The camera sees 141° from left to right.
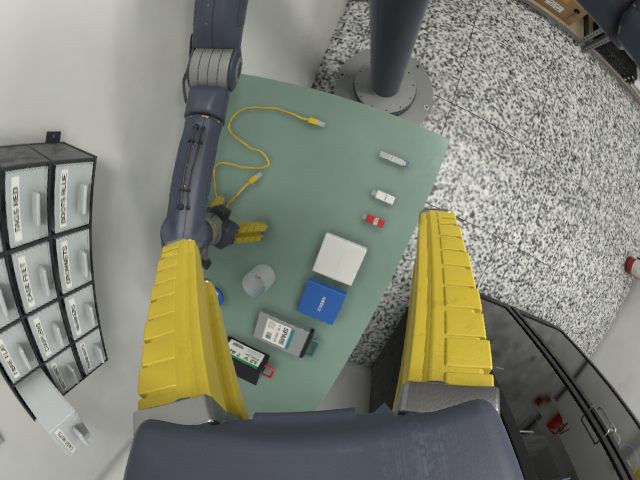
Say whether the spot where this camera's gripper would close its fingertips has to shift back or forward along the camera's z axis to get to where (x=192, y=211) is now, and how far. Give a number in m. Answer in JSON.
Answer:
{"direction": "forward", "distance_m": 0.263}

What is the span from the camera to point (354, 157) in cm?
57.7

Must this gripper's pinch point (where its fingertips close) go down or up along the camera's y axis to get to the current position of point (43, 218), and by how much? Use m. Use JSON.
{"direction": "up", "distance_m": 0.035}

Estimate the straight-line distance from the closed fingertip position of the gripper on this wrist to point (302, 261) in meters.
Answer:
0.523

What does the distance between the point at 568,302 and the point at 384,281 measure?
6.173ft

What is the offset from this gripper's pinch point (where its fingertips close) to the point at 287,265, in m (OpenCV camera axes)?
(-0.079, 0.059, 0.531)

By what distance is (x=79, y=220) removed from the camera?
0.836 feet

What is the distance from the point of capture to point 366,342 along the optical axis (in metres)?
1.660

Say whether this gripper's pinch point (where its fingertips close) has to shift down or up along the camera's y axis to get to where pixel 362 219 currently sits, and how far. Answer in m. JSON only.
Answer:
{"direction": "up", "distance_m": 0.057}

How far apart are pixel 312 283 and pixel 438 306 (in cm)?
58.9

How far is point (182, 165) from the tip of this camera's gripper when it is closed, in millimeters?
374

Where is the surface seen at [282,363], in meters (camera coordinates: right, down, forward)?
(-0.121, 0.399, 0.772)

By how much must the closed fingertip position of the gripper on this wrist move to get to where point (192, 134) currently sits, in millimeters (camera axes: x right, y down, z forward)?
(-218, -194, 249)

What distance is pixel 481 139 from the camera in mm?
1207

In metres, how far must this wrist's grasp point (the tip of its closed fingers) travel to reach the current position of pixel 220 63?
0.435

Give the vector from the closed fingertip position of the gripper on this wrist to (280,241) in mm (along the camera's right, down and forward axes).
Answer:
(-95, -4, 517)

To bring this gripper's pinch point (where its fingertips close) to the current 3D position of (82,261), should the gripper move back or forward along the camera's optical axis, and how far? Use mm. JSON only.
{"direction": "forward", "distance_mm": 120}

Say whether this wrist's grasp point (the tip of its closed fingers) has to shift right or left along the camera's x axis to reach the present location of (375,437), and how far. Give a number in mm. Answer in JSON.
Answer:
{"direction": "right", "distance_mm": 17}

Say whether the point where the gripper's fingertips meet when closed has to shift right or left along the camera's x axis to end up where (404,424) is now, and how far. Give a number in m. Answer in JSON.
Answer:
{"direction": "right", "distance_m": 0.024}

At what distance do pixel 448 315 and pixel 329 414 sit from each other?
0.146 feet
